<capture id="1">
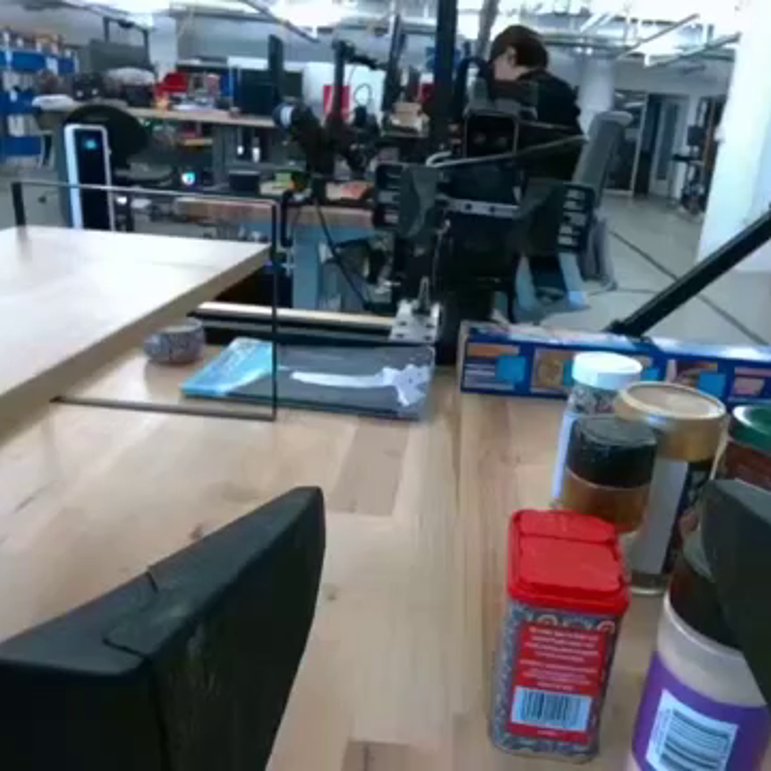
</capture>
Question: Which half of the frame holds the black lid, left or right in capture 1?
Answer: right

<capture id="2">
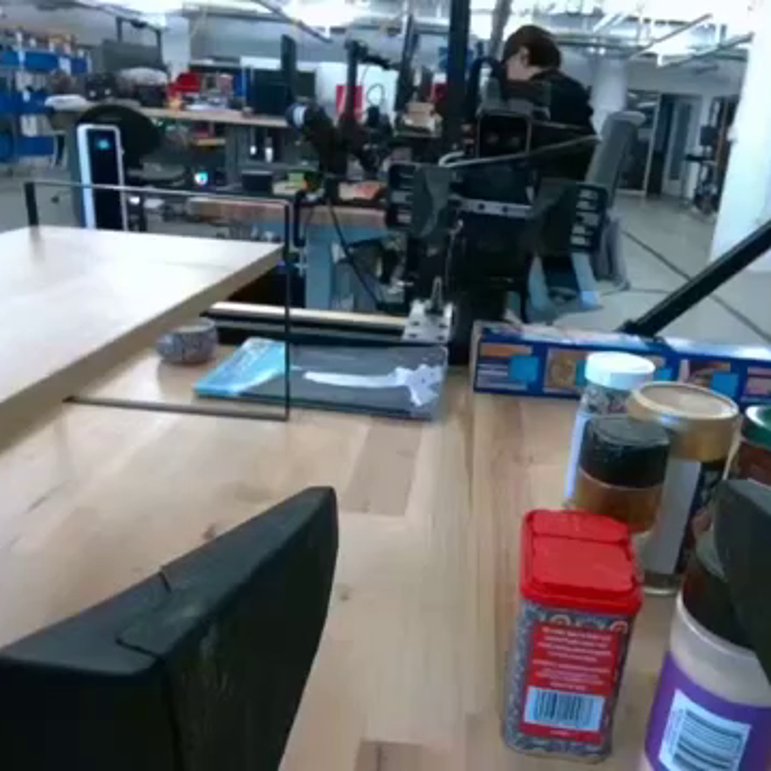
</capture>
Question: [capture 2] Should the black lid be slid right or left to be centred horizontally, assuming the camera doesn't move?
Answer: left

